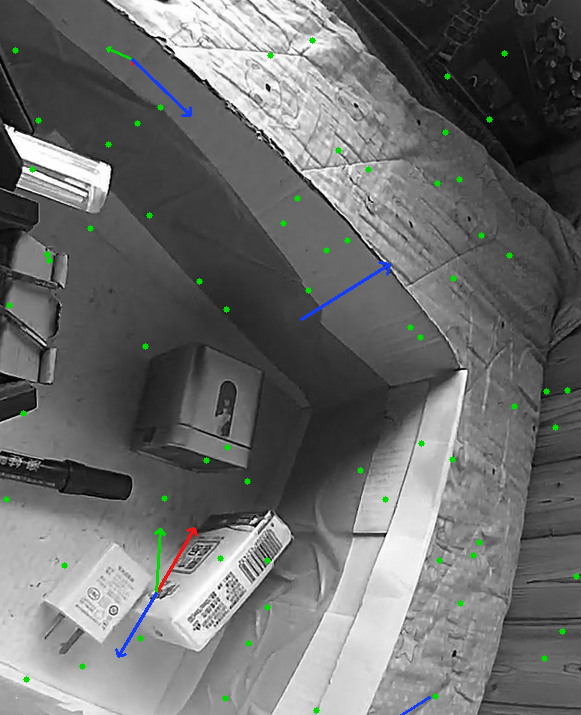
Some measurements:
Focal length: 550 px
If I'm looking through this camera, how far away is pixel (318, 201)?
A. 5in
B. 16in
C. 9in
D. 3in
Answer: C. 9in
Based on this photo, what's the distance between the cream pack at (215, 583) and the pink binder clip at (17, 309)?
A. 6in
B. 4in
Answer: A. 6in
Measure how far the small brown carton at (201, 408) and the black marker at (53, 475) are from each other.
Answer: 3in
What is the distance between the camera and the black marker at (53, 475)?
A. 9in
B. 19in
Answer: A. 9in
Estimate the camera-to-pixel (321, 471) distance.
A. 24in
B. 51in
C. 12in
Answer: C. 12in
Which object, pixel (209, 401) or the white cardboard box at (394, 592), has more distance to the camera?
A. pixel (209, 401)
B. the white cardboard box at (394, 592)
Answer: A. pixel (209, 401)
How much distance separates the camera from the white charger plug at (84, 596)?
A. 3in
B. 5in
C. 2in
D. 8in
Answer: D. 8in
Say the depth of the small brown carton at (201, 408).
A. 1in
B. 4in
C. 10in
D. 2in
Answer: C. 10in
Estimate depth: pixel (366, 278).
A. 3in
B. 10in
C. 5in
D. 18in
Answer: B. 10in
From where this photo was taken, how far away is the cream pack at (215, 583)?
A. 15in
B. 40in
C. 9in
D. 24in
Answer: C. 9in
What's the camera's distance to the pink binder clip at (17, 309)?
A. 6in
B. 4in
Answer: B. 4in
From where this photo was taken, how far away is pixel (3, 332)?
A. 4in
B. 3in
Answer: A. 4in
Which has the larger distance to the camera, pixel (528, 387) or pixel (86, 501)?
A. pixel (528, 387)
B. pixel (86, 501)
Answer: A. pixel (528, 387)
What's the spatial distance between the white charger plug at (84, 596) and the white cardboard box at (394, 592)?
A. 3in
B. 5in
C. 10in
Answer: B. 5in
